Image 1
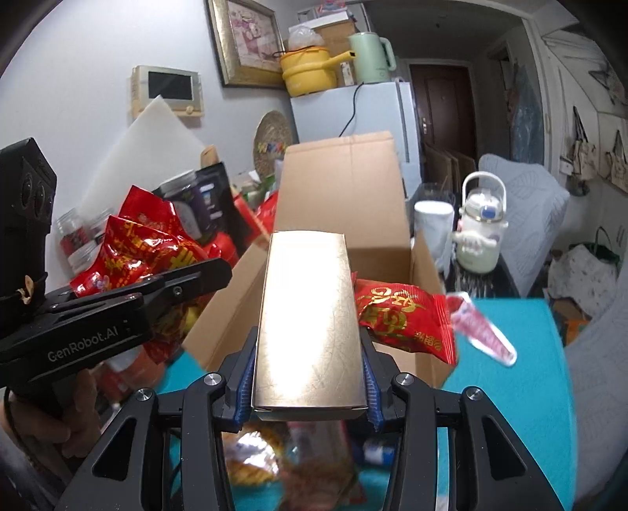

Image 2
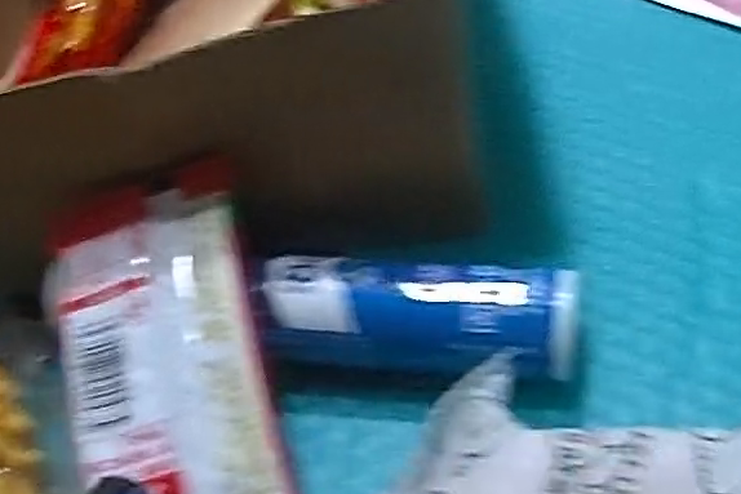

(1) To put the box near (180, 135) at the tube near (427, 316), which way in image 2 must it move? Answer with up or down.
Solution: down
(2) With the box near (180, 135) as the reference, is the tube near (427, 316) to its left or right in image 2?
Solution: right
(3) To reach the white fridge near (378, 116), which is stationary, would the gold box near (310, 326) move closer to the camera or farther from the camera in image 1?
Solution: farther
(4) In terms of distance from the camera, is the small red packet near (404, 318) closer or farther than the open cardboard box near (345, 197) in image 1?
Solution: closer
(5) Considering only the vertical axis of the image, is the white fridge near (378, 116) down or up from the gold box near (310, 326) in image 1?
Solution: up
